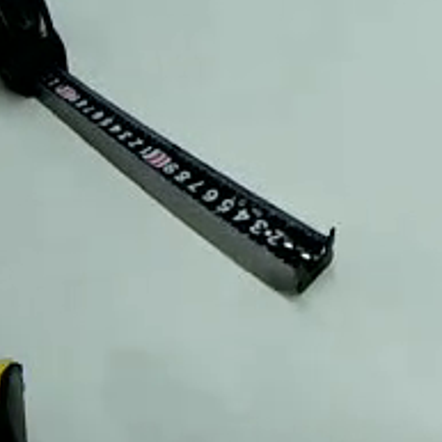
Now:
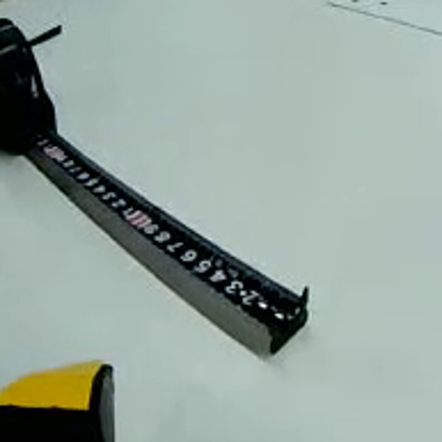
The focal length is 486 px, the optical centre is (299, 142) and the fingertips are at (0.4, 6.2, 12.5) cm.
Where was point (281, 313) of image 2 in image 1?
[307, 253]
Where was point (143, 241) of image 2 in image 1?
[162, 181]
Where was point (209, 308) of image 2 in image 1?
[232, 247]
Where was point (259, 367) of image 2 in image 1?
[284, 307]
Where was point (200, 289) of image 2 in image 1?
[222, 229]
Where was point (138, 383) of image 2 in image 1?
[159, 326]
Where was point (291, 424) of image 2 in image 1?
[317, 366]
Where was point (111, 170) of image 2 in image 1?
[126, 109]
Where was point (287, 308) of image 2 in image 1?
[313, 247]
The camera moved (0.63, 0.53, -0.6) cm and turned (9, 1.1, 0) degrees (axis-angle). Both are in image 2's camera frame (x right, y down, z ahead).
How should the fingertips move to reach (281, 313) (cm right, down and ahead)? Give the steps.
Match in image 1: (307, 253)
Lens distortion: too large to triangulate
Depth by eye ≈ 19.4 cm
Right of the camera ≈ -0.7 cm
Down from the camera ≈ 7.1 cm
Offset = (right, down, depth) - fingertips = (-0.7, 7.1, 19.4) - (0.4, 6.2, 12.5) = (-1.1, 0.9, 6.9) cm
Between the fingers? no
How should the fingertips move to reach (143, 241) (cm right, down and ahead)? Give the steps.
Match in image 1: (162, 181)
Lens distortion: too large to triangulate
Depth by eye ≈ 23.1 cm
Right of the camera ≈ -7.8 cm
Down from the camera ≈ 5.0 cm
Offset = (right, down, depth) - fingertips = (-7.8, 5.0, 23.1) - (0.4, 6.2, 12.5) = (-8.2, -1.2, 10.6) cm
Between the fingers? no
